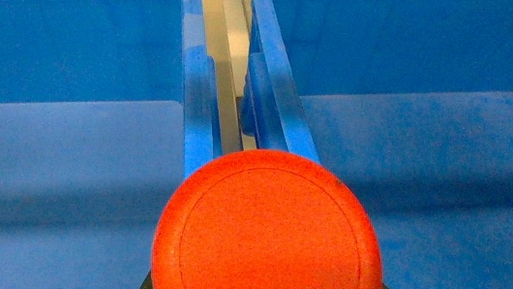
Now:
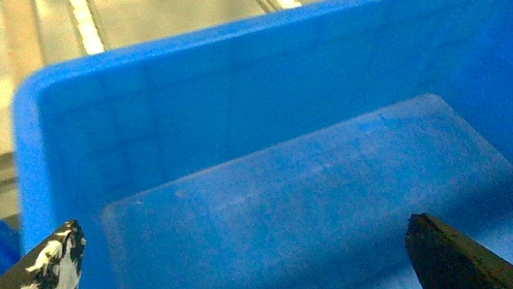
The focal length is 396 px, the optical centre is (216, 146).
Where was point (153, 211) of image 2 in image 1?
hidden
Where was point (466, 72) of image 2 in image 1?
out of view
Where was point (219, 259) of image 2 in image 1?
[338, 157]
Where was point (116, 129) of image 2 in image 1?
[295, 26]
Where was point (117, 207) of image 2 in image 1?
hidden
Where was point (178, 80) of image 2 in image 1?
out of view
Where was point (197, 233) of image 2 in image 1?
[324, 136]
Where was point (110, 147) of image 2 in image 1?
[284, 42]
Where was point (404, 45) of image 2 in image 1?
out of view
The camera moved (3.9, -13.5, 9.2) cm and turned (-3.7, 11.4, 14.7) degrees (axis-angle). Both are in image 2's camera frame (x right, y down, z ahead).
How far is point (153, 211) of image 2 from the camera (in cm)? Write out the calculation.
Match in image 1: hidden, so can't triangulate
Depth by eye ≈ 35.7 cm
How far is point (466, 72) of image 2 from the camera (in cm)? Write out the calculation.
Match in image 1: out of view, so can't triangulate
Depth by eye ≈ 40.5 cm
